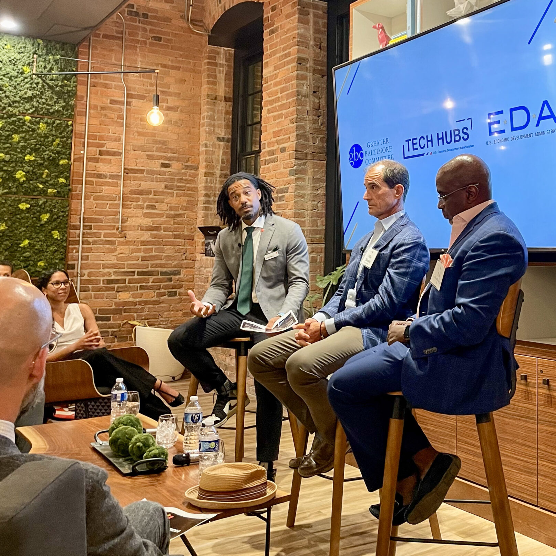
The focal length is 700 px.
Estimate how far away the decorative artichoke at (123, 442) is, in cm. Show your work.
Edges: (129, 426), (116, 454)
True span: about 10.8 cm
Span in pixels = sqrt((129 - 116)^2 + (454 - 426)^2) = 31 px
Distance = focal length * true span / span in pixels = 700 * 10.8 / 31 = 243.9 cm
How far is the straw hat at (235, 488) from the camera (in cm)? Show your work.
Edges: (184, 493), (276, 486)
True span: about 25.8 cm
Span in pixels = sqrt((276 - 184)^2 + (493 - 486)^2) = 92 px
Distance = focal length * true span / span in pixels = 700 * 25.8 / 92 = 196.3 cm
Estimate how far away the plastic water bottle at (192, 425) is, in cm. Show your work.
Edges: (194, 395), (191, 455)
True span: about 22.0 cm
Span in pixels = sqrt((194 - 191)^2 + (455 - 395)^2) = 60 px
Distance = focal length * true span / span in pixels = 700 * 22.0 / 60 = 256.7 cm
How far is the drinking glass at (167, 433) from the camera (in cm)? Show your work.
Edges: (170, 413), (164, 448)
True span: about 13.2 cm
Span in pixels = sqrt((170 - 164)^2 + (448 - 413)^2) = 36 px
Distance = focal length * true span / span in pixels = 700 * 13.2 / 36 = 256.7 cm
